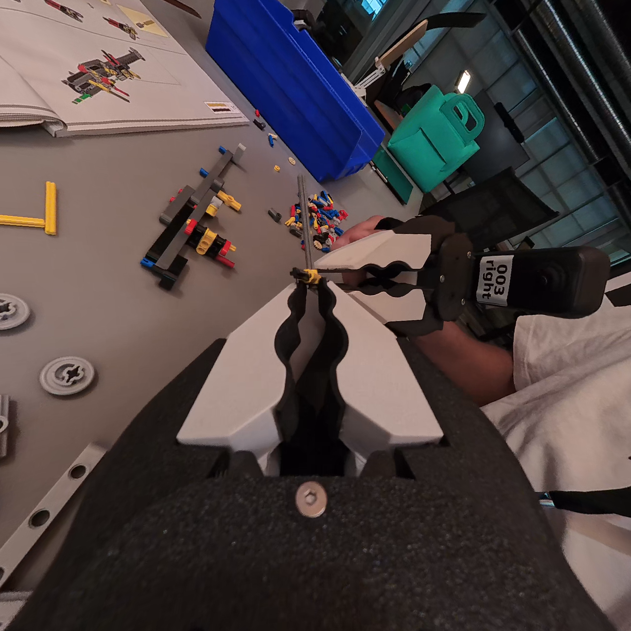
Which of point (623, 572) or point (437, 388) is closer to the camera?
point (437, 388)

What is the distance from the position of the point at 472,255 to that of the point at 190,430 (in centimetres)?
24.6

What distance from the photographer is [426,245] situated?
7.72 inches

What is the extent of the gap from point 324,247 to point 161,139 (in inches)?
8.08

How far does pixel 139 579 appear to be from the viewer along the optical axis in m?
0.041

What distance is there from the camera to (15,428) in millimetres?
111

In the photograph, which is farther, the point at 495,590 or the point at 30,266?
the point at 30,266

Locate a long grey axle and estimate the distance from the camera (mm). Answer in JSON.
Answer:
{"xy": [305, 218], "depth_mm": 148}

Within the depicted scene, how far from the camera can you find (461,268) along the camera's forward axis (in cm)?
22.2

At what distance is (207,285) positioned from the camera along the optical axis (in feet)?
0.679

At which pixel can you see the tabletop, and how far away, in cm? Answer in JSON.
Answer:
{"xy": [102, 307], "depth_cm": 15.3}

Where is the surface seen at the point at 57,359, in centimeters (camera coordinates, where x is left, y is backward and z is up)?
(12.6, -12.9, -2.1)

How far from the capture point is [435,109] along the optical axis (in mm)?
1051

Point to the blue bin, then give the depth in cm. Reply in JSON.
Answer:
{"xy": [290, 85], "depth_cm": 39.0}

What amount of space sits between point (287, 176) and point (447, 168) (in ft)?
3.565

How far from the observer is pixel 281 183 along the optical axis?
0.367m

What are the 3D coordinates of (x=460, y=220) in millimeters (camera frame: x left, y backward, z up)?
(-671, -1227, 439)

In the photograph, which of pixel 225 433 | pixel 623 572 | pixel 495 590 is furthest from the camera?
pixel 623 572

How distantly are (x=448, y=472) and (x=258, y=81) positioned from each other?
21.19 inches

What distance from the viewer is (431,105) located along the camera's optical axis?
1.047m
